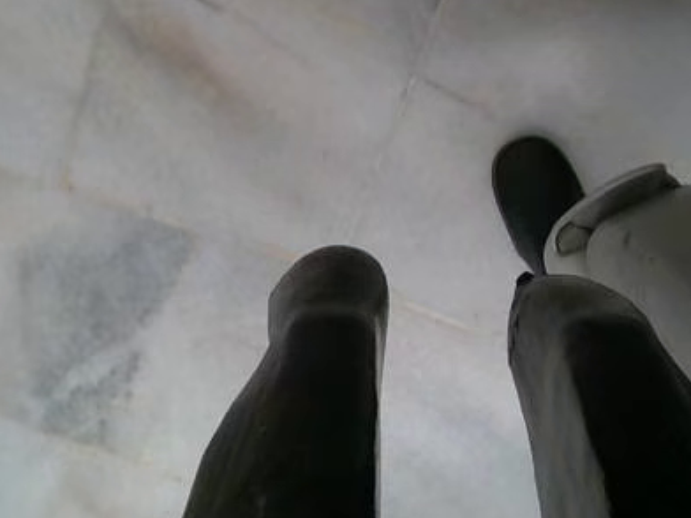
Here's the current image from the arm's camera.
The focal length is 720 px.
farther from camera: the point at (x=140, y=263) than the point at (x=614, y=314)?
yep
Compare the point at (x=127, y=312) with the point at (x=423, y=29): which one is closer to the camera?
the point at (x=423, y=29)
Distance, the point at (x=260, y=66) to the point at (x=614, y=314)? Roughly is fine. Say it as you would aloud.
fifty-eight centimetres
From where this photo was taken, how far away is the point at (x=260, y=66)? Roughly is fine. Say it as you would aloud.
sixty-two centimetres
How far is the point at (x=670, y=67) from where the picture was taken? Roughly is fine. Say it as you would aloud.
fifty-seven centimetres
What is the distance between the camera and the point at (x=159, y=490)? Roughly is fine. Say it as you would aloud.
seventy-four centimetres
